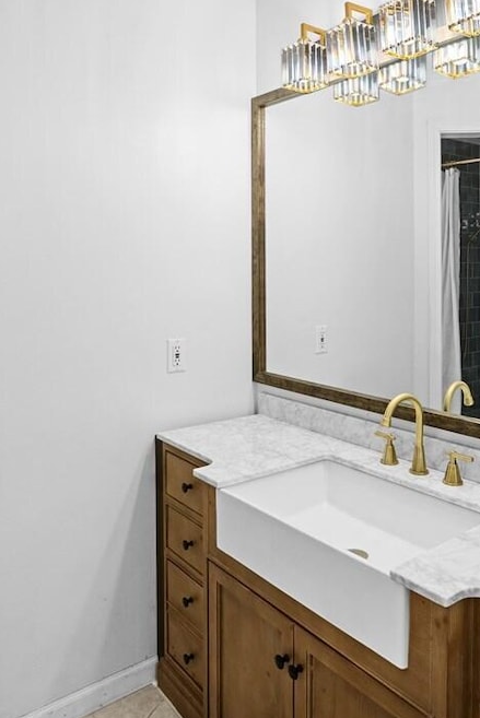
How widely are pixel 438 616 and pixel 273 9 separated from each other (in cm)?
213

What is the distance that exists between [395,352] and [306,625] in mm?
845

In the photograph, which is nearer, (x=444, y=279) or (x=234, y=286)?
(x=444, y=279)

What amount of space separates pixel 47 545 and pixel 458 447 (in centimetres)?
133

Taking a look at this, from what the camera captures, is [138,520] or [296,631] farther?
[138,520]

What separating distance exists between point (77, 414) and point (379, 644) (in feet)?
4.00

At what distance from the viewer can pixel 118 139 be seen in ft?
6.74

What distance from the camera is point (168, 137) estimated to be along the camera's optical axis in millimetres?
2168

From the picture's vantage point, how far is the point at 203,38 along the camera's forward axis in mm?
2206

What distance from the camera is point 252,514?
162cm

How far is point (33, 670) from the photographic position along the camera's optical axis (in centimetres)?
208

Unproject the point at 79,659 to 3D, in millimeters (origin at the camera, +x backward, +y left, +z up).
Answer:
(-2180, 534, -994)

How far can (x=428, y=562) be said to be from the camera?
4.07ft

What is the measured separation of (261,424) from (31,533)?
2.83 ft

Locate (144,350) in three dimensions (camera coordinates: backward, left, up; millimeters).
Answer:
(-2207, 339, 36)

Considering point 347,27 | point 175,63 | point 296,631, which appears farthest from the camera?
point 175,63

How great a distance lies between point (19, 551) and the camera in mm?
2018

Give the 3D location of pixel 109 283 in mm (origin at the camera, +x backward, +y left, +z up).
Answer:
(-2096, 445, 262)

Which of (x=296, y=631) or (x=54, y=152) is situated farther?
(x=54, y=152)

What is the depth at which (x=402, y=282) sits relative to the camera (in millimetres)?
1873

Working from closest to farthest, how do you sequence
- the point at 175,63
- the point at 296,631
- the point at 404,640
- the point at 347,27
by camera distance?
the point at 404,640
the point at 296,631
the point at 347,27
the point at 175,63

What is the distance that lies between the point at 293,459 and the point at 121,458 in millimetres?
636

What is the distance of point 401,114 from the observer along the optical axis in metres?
1.82
